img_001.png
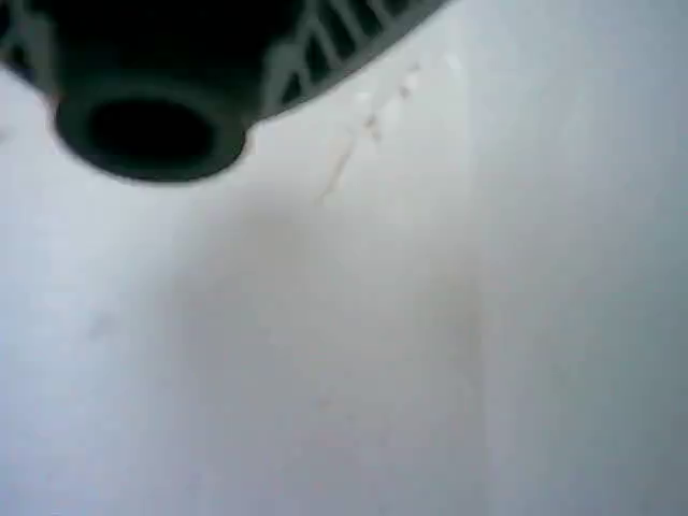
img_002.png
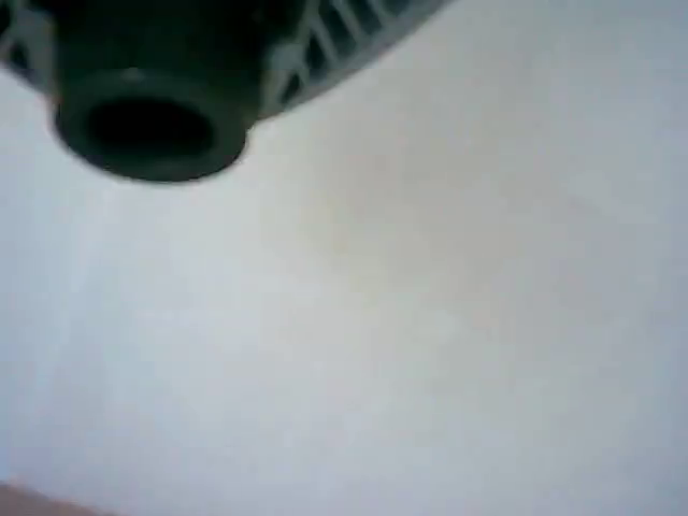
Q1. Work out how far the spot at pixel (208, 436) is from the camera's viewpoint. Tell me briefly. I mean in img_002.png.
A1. 24.0 cm.

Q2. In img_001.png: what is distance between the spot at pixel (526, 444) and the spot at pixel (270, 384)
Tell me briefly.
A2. Best guess: 10.6 cm.

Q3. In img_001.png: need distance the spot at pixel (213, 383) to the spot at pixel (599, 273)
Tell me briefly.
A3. It's about 15.3 cm.

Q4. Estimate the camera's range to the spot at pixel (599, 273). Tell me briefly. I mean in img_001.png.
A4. Roughly 18.7 cm from the viewpoint.

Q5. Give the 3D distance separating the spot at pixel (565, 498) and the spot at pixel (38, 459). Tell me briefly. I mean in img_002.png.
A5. Just about 25.2 cm.

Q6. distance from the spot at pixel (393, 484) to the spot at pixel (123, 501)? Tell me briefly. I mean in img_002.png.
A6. They're about 12.5 cm apart.

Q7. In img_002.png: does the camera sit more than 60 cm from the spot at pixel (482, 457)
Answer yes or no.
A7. no

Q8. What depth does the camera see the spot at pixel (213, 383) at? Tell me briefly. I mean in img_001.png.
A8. 18.7 cm from the camera.

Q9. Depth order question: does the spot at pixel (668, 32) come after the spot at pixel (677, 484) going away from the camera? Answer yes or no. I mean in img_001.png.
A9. no

